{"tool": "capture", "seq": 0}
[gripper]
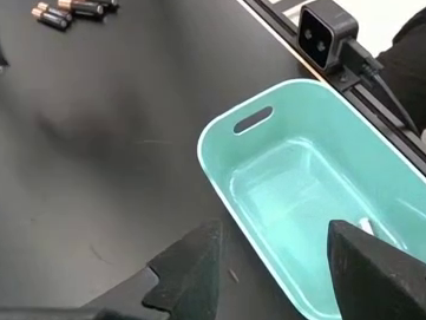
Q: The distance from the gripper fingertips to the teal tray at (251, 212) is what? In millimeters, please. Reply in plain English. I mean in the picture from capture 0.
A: Straight-line range from the fingertips to the teal tray at (251, 212): 178 mm.
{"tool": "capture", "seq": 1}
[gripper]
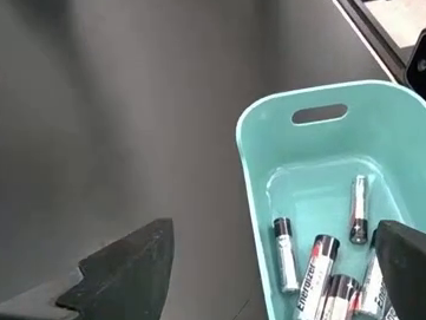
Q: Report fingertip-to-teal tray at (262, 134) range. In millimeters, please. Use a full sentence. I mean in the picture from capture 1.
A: The gap between the jaw tips and the teal tray at (262, 134) is about 128 mm.
